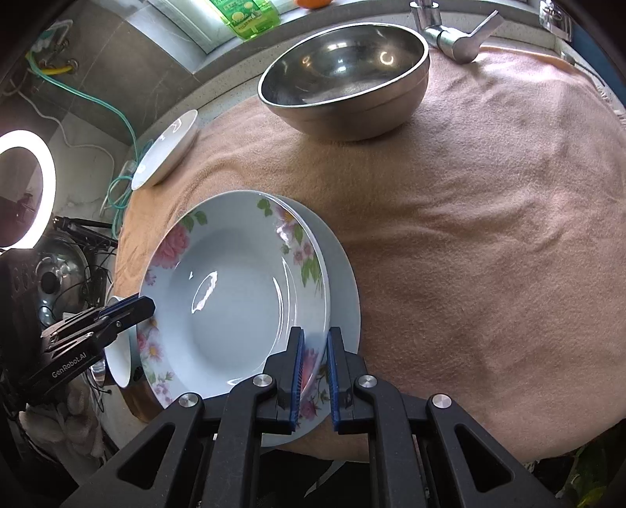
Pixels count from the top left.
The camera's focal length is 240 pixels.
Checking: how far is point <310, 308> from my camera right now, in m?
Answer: Approximately 0.137 metres.
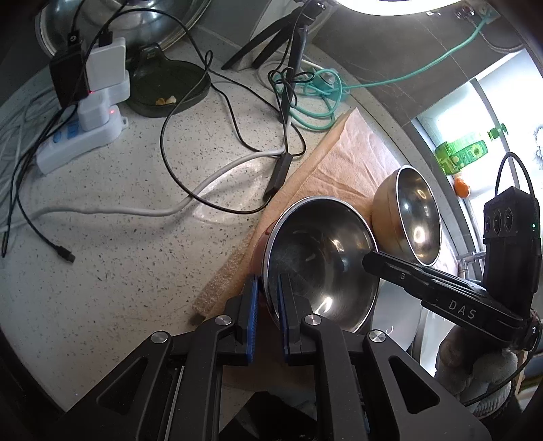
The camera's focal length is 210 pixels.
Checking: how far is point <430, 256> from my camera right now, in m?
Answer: Approximately 0.240 metres.
